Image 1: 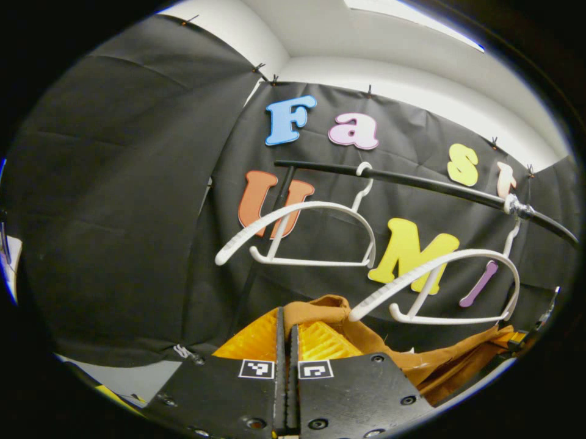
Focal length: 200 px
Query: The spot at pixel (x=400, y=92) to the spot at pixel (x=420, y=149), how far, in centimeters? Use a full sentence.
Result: The 3D distance between the spot at pixel (x=400, y=92) and the spot at pixel (x=420, y=149) comes to 42.8 centimeters.
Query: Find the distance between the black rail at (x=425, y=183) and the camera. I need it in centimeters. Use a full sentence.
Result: The distance from the camera to the black rail at (x=425, y=183) is 20.2 centimeters.
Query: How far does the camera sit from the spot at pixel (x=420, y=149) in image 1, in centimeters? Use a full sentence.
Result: The camera is separated from the spot at pixel (x=420, y=149) in image 1 by 64.2 centimeters.
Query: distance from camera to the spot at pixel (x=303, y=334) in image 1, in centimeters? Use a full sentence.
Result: The image puts the spot at pixel (x=303, y=334) in image 1 at a depth of 9.6 centimeters.
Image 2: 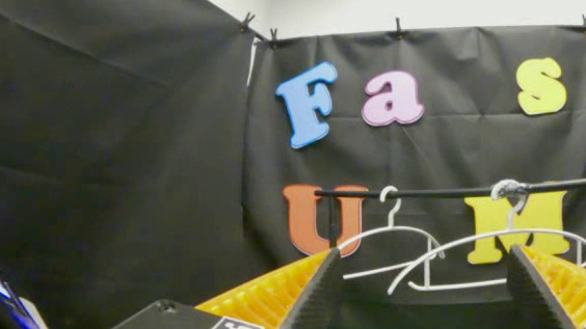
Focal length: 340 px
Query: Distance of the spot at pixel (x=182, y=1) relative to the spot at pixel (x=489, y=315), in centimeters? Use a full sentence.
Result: Going straight from the spot at pixel (x=489, y=315) to the spot at pixel (x=182, y=1) covers 151.9 centimeters.
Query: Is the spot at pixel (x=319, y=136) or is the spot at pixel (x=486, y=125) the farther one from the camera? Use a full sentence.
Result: Between the spot at pixel (x=319, y=136) and the spot at pixel (x=486, y=125), the greater distance from the camera belongs to the spot at pixel (x=319, y=136).
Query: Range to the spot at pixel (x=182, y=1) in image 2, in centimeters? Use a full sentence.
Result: In camera coordinates, the spot at pixel (x=182, y=1) in image 2 has a depth of 101.8 centimeters.
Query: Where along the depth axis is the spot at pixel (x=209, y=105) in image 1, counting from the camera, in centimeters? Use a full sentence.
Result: From where the picture was taken, the spot at pixel (x=209, y=105) in image 1 is about 65.2 centimeters away.
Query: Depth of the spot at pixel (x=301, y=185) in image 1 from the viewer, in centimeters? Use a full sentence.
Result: The image puts the spot at pixel (x=301, y=185) in image 1 at a depth of 72.9 centimeters.
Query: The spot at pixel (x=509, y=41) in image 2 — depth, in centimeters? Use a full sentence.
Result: Relative to the camera, the spot at pixel (x=509, y=41) in image 2 sits at a depth of 89.4 centimeters.
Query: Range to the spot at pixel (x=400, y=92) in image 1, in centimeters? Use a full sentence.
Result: The scene depth at the spot at pixel (x=400, y=92) in image 1 is 69.1 centimeters.
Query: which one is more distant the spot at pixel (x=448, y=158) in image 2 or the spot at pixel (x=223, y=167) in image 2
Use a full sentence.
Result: Comparing the spot at pixel (x=448, y=158) in image 2 with the spot at pixel (x=223, y=167) in image 2, the object at greater depth is the spot at pixel (x=223, y=167) in image 2.
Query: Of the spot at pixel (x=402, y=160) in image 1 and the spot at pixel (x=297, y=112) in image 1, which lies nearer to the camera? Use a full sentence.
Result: Depth-wise, of the spot at pixel (x=402, y=160) in image 1 and the spot at pixel (x=297, y=112) in image 1, the nearer is the spot at pixel (x=402, y=160) in image 1.
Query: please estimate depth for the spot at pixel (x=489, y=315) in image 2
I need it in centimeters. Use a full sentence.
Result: The spot at pixel (x=489, y=315) in image 2 is at a depth of 80.8 centimeters.
